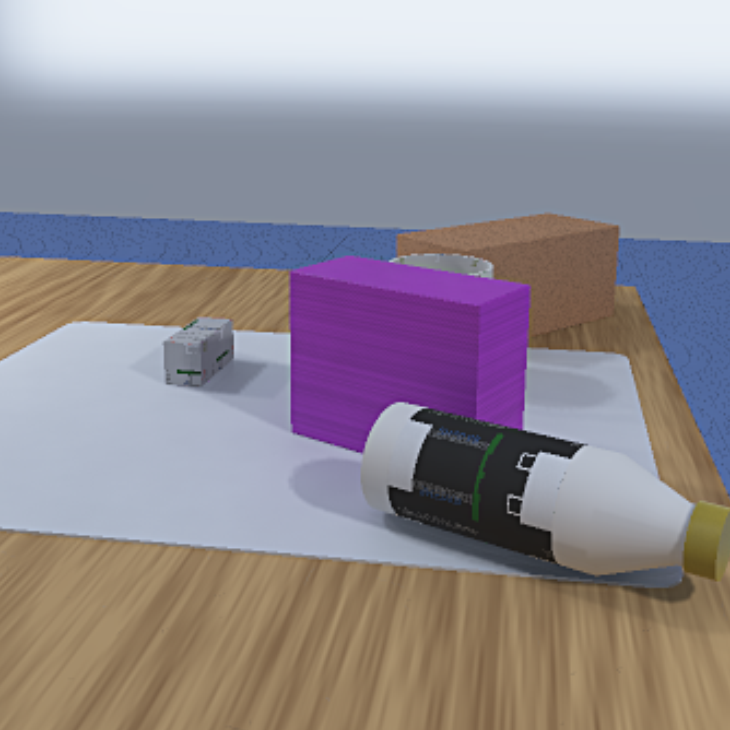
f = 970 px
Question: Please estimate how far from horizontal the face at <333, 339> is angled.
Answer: 90 degrees.

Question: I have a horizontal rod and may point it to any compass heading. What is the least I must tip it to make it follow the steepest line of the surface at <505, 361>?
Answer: 90 degrees.

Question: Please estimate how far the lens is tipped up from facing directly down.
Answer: 72 degrees.

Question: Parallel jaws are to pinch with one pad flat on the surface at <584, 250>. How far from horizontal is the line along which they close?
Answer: 0 degrees.

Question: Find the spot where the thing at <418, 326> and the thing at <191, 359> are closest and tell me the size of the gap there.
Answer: 9.9 cm.

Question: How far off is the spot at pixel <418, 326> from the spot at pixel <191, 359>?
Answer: 20.2 cm.

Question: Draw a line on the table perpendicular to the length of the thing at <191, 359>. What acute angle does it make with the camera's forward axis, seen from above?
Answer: 78 degrees.

